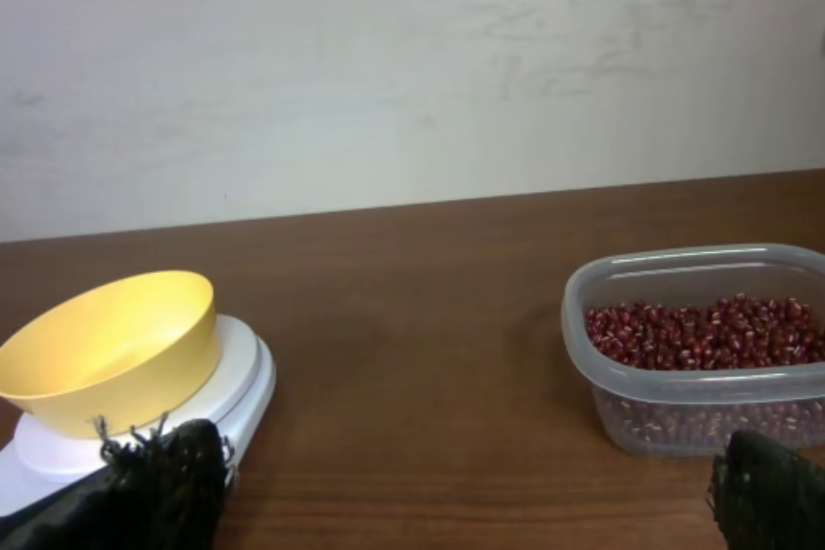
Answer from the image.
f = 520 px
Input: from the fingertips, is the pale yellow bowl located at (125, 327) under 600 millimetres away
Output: Yes.
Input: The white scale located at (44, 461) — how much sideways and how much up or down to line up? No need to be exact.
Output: Left by 242 millimetres, down by 150 millimetres.
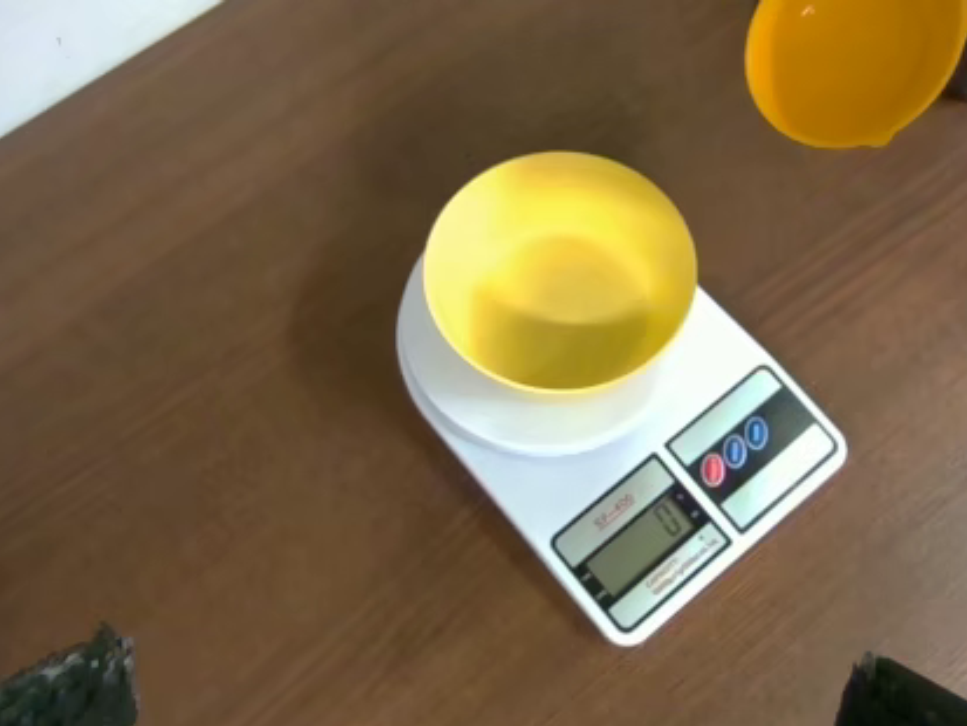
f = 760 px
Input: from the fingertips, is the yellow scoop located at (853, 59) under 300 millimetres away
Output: Yes.
